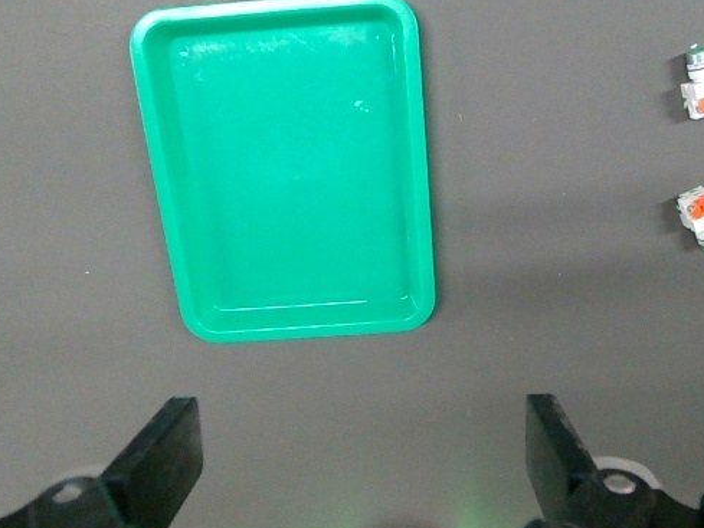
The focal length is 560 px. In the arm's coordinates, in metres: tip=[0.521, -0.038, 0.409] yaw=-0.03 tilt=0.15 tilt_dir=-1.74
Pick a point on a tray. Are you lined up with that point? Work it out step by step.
Tray: at (282, 107)
Spot straight below the gripper: (398, 187)
Gap right in the picture ≈ -0.113 m
Gap up in the picture ≈ 0.082 m
Picture right, in the arm's axes = (cos(yaw), sin(yaw)) = (cos(-0.03), sin(-0.03)) = (1.000, -0.030)
Picture up, in the arm's axes = (-sin(yaw), cos(yaw)) = (0.030, 1.000)
Move = gap right * picture right + gap up * picture up = -0.113 * (1.000, -0.030) + 0.082 * (0.030, 1.000) = (-0.111, 0.085) m
Target = tip + move = (0.521, -0.038) + (-0.111, 0.085) = (0.410, 0.047) m
Length of the move = sqrt((-0.111)^2 + 0.085^2) = 0.140 m
Lined up (within 0.02 m)? 0.140 >= 0.02, so no
